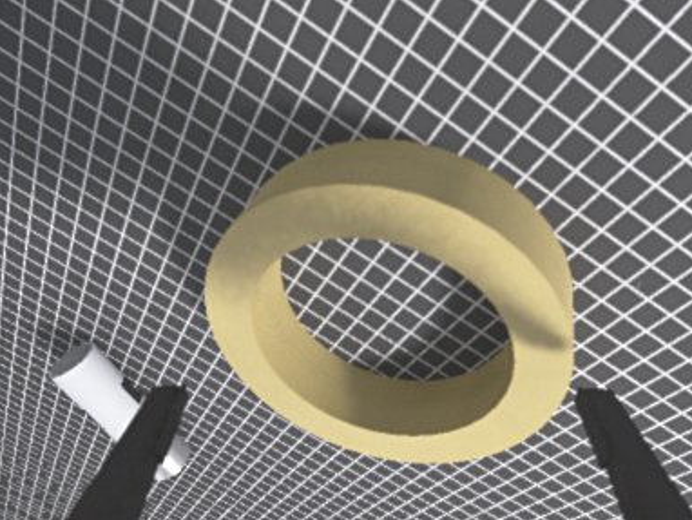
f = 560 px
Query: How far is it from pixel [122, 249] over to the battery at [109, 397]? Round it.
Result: Close to 3 in.
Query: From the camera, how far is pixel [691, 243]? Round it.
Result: The depth is 5 in.
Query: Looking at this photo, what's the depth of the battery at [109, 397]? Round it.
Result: The depth is 9 in.
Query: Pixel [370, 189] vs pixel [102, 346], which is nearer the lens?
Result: pixel [370, 189]
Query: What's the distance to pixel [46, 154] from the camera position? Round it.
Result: Close to 7 in.
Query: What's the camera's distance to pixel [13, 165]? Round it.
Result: Approximately 7 in.
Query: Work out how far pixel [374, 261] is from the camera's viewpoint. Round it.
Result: Its depth is about 7 in.
